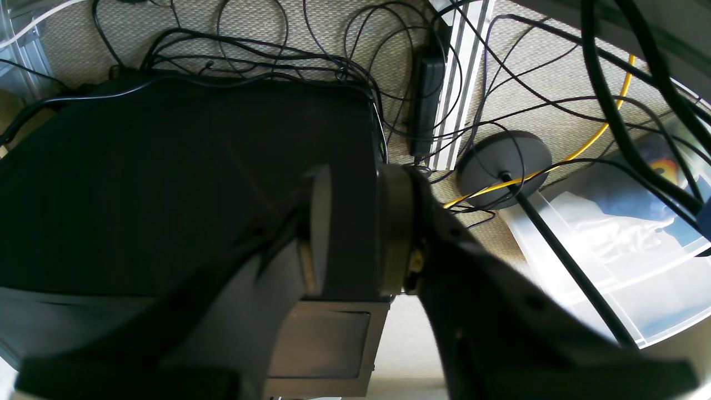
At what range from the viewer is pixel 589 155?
71.6cm

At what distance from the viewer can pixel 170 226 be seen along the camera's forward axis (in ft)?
0.88

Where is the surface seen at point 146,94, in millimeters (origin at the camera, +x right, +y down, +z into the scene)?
(-342, -173, 475)

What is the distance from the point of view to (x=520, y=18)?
52.5 centimetres

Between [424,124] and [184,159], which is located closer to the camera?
[184,159]

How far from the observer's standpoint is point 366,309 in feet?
0.77

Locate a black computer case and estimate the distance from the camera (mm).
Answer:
[166, 183], 310 mm

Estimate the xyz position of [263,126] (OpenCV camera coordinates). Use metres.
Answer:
(-0.136, -0.107, 0.420)

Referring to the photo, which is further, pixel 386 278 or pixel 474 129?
pixel 474 129

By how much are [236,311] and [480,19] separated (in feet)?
1.95

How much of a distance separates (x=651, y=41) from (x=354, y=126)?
12.43 inches

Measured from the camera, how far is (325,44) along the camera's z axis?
542mm

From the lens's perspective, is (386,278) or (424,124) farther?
(424,124)

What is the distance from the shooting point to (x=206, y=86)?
51.6 cm

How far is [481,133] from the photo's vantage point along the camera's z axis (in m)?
0.67

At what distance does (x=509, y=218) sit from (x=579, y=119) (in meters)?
0.27

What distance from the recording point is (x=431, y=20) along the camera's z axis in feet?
1.68

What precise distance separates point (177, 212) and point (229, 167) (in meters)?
0.08
